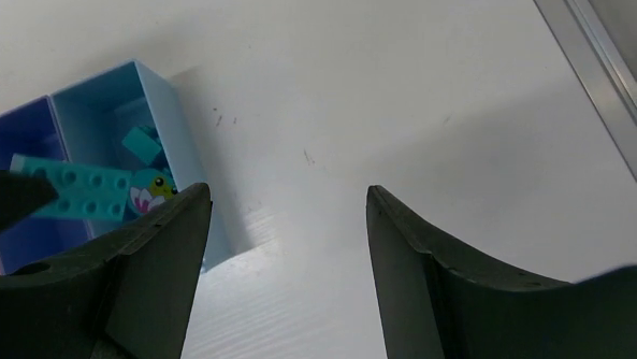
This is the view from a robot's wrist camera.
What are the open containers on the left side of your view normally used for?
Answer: They are normally used for holding and sorting small items.
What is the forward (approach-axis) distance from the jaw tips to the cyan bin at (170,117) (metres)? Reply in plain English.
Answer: Ignoring sideways offset, the cyan bin at (170,117) is ahead of the fingertips along the approach axis by 0.153 meters.
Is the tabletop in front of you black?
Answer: No, the tabletop is a pale, whitish colour.
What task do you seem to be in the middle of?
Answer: You seem to be sorting toys or blocks into the bins, or taking them out.
